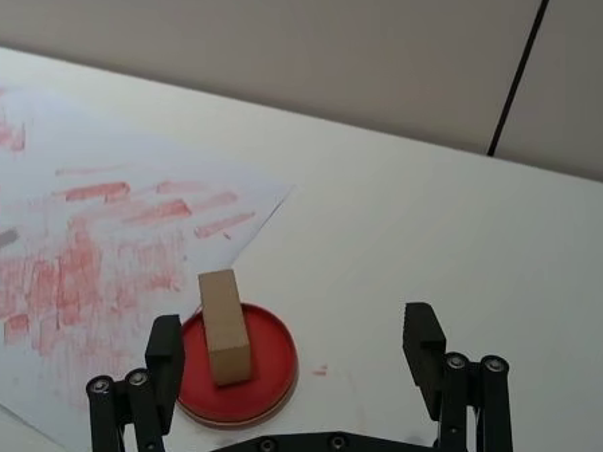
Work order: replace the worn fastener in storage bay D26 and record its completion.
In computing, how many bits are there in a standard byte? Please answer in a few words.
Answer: Eight bits
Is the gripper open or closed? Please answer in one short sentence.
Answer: The gripper is open.
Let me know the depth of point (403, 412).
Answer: 26.4 cm.
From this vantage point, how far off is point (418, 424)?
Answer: 26.1 cm.
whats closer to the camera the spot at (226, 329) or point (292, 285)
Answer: The spot at (226, 329).
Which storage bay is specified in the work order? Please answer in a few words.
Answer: Storage bay D26
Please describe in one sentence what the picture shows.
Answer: The picture shows a tan block resting on a round red object on a white surface, beside a sheet of paper with red smudges and between two black gripper fingers.
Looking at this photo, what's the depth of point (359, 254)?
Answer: 33.4 cm.
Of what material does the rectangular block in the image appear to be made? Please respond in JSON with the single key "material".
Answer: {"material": "wood"}
